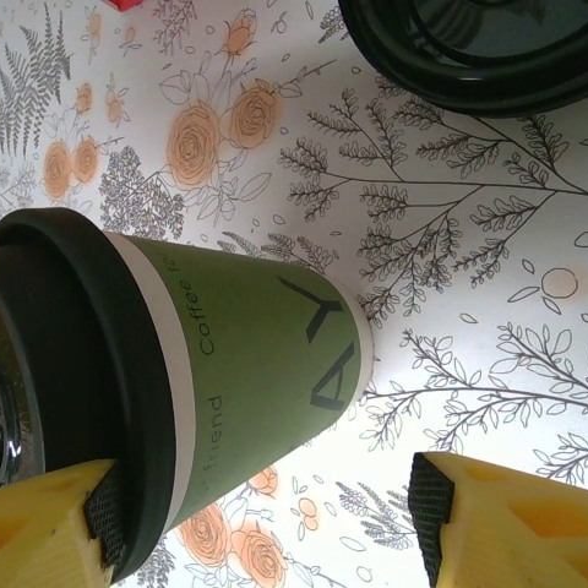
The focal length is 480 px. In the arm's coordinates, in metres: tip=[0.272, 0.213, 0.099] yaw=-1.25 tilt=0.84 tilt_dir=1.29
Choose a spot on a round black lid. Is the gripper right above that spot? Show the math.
Round black lid: pixel (532, 58)
Where the gripper would land: (448, 396)
Error right in the image ≈ 0.036 m
Error up in the image ≈ 0.088 m
Image right, in the arm's axes = (cos(yaw), sin(yaw)) = (cos(-1.25), sin(-1.25)) = (0.315, -0.949)
Image up, in the arm's axes = (-sin(yaw), cos(yaw)) = (0.949, 0.315)
Move = error right × image right + error up × image up = 0.036 × (0.315, -0.949) + 0.088 × (0.949, 0.315) = (0.095, -0.006) m
Target = tip + move = (0.272, 0.213) + (0.095, -0.006) = (0.367, 0.207) m
Distance to move = √(0.095² + (-0.006)²) = 0.095 m
Lined up (within 0.02 m)? 0.095 ≥ 0.02, so no
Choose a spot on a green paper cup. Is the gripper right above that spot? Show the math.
Green paper cup: pixel (224, 358)
Where the gripper would land: (448, 396)
Error right in the image ≈ -0.017 m
Error up in the image ≈ 0.021 m
Image right, in the arm's axes = (cos(yaw), sin(yaw)) = (cos(-1.25), sin(-1.25)) = (0.315, -0.949)
Image up, in the arm's axes = (-sin(yaw), cos(yaw)) = (0.949, 0.315)
Move = error right × image right + error up × image up = -0.017 × (0.315, -0.949) + 0.021 × (0.949, 0.315) = (0.015, 0.023) m
Target = tip + move = (0.272, 0.213) + (0.015, 0.023) = (0.287, 0.236) m
Distance to move = √(0.015² + 0.023²) = 0.027 m
Lined up (within 0.02 m)? 0.027 ≥ 0.02, so no
